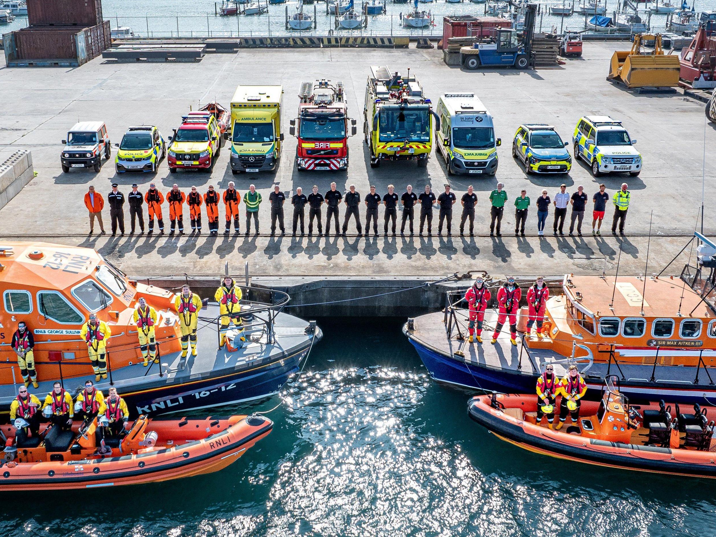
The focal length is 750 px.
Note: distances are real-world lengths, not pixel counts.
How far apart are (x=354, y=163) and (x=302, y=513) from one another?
16.5 m

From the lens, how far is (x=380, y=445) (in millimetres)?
13438

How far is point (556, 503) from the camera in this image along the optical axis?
12.1 meters

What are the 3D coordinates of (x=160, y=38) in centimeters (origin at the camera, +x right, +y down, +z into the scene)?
(-1421, -1656, 5425)

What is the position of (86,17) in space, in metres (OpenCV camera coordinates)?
(-17.57, -16.22, 48.77)

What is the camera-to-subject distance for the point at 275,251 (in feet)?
61.9

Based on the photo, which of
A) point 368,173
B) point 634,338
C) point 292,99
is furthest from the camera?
point 292,99

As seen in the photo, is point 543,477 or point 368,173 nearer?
point 543,477

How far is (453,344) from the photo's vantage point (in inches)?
578

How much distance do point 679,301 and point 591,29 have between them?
189ft

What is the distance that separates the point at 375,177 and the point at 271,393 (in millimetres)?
12055

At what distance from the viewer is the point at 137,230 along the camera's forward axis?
2037cm

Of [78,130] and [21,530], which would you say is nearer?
[21,530]

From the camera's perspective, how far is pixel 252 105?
2516 centimetres

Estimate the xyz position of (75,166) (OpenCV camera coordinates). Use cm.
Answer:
(-959, -345, 2546)

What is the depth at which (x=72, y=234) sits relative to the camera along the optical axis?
19768 millimetres

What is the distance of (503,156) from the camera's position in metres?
27.3

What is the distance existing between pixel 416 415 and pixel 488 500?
2589 mm

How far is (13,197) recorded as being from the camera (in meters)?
22.5

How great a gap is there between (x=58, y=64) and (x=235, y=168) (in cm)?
2700

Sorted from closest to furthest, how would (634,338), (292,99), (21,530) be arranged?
(21,530)
(634,338)
(292,99)

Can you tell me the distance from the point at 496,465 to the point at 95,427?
6.83 metres

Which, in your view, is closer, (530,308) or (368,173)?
(530,308)
